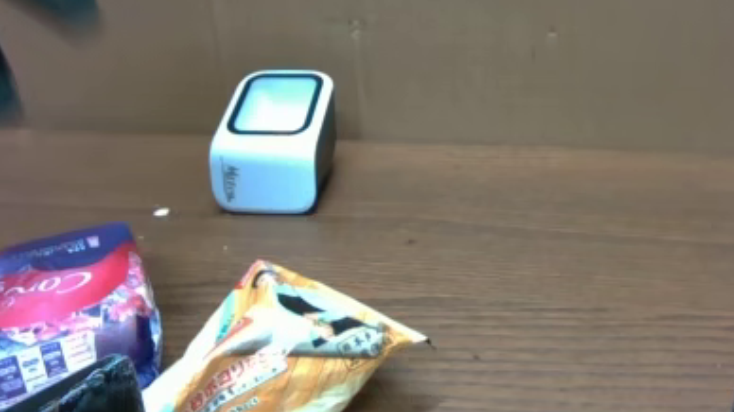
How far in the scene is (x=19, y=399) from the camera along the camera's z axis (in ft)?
1.052

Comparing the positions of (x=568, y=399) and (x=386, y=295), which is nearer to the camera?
(x=568, y=399)

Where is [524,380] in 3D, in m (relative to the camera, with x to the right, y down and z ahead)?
(0.088, 0.097, 0.340)

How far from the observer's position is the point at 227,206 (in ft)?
1.743

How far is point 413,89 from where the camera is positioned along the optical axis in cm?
62.3

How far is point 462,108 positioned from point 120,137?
38.4 centimetres

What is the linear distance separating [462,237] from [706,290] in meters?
0.177

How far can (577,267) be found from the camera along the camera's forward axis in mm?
428

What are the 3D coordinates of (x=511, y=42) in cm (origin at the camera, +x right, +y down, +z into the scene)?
(14.0, -15.8, 57.4)

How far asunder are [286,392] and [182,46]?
0.476 meters

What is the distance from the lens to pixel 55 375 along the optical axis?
0.325m

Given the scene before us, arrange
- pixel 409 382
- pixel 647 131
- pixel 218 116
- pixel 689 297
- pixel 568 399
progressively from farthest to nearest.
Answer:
pixel 218 116
pixel 647 131
pixel 689 297
pixel 409 382
pixel 568 399

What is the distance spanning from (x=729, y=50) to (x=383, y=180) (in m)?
0.344

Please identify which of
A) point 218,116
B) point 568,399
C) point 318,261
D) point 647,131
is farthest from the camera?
point 218,116

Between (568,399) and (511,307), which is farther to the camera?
(511,307)

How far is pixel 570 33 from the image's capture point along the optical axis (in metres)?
0.556

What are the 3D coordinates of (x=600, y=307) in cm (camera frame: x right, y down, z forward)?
(15.2, 6.6, 38.9)

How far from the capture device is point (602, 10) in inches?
21.24

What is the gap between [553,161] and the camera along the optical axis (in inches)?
22.88

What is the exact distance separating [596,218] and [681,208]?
76 millimetres

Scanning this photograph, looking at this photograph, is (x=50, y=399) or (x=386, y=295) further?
(x=386, y=295)

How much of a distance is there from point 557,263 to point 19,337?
1.072 ft

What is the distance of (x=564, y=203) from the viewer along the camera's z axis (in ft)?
1.680
